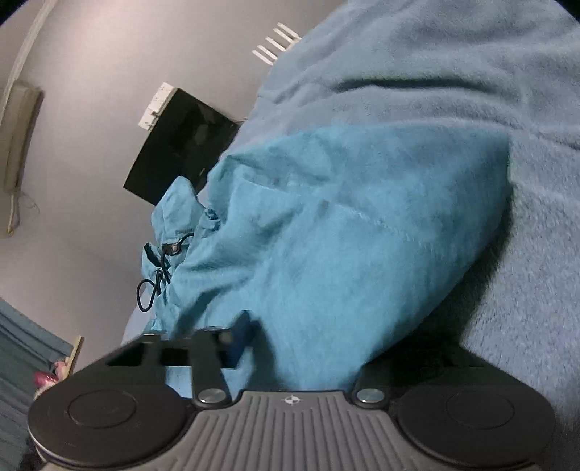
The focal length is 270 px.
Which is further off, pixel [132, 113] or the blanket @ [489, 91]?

Pixel [132, 113]

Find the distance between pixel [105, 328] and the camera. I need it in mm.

1838 mm

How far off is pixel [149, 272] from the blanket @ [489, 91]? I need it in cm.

61.4 cm

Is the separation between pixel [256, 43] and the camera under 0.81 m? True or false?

False

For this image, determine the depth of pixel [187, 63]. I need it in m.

1.339 m

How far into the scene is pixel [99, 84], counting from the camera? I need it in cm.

127.1 cm

